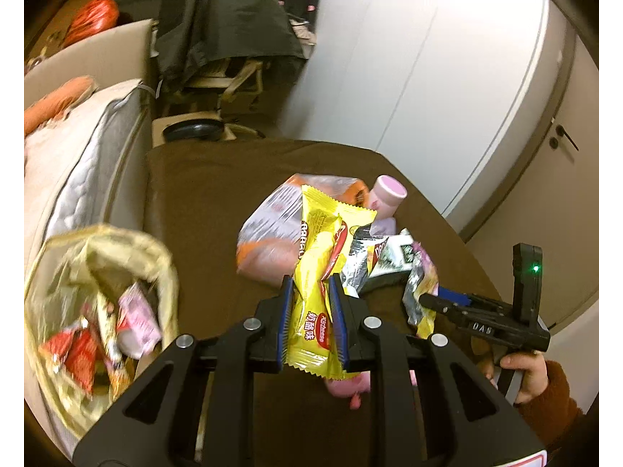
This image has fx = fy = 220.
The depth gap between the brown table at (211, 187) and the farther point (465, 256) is 0.106 m.
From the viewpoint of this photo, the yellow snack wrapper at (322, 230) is 0.136 m away.
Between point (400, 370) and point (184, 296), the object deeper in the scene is point (184, 296).
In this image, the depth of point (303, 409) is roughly 0.135 m.
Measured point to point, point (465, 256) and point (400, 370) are 0.440 m apart.
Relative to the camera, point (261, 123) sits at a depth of 1.571 m.
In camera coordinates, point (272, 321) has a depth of 0.080 m.
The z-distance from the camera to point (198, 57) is 0.570 m.
